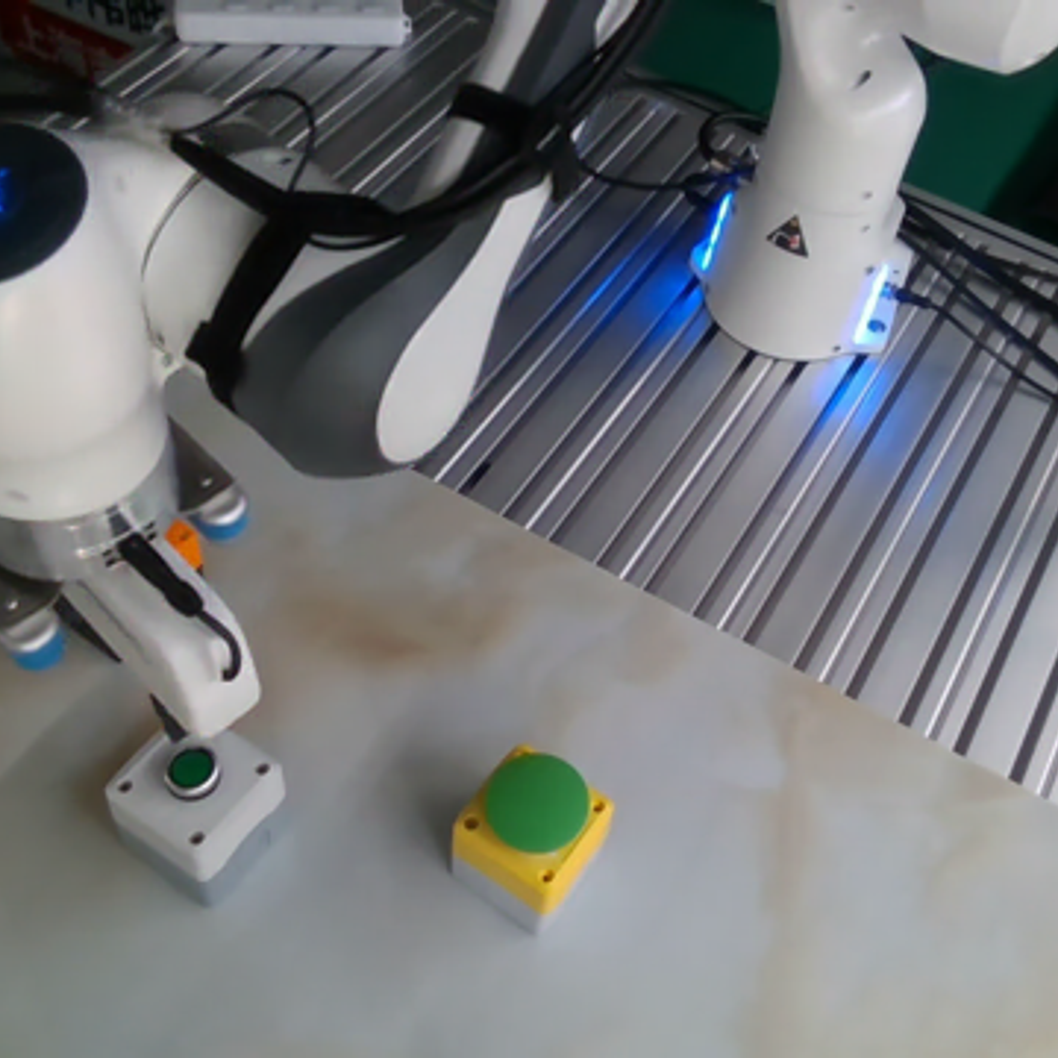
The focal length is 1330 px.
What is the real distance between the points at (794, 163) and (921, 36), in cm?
14.4
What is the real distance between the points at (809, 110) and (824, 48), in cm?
4.4
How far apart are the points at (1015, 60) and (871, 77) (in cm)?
11.8
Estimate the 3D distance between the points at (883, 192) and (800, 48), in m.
0.136
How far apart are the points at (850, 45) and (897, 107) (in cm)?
5.6
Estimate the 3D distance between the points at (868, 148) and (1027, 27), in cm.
15.7
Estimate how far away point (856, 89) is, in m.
0.951
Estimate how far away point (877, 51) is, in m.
0.960
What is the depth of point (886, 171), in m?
0.998
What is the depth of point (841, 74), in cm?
94.8
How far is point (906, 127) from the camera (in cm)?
97.2
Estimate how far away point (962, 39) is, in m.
0.860
